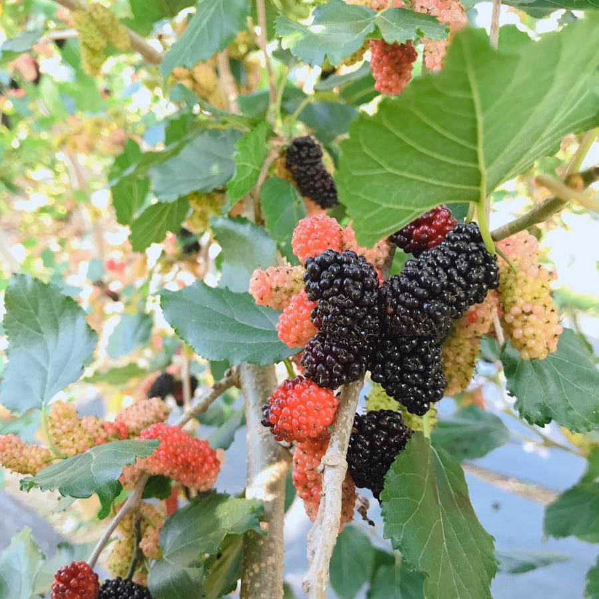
[request] The black mulberry near (439, 285): how wide? (in inches) Reply in plain English.
[reply] For the black mulberry near (439, 285), the width is 0.6 in.
[request] Give the true size of the black mulberry near (439, 285) along its longest axis. (in inches) Reply in plain English.
[reply] From one end to the other, the black mulberry near (439, 285) is roughly 1.0 in.
[request] Looking at this photo, what's the depth of the green leaf near (91, 472)? (in inches) Reply in plain English.
[reply] The z-distance from the camera to the green leaf near (91, 472) is 7.5 in.
[request] From the camera, how far is the black mulberry near (439, 285)? (in inches) Reply in plain English.
[reply] The distance from the camera to the black mulberry near (439, 285) comes out to 6.5 in.
